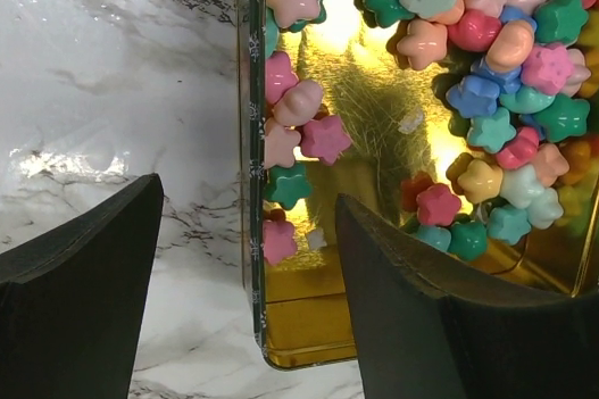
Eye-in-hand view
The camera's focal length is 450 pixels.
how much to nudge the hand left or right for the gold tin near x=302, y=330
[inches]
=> right by 1.0 in
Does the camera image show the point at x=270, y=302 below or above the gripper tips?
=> below
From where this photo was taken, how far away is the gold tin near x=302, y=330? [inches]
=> approximately 8.6 in
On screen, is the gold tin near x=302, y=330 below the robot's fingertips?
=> yes
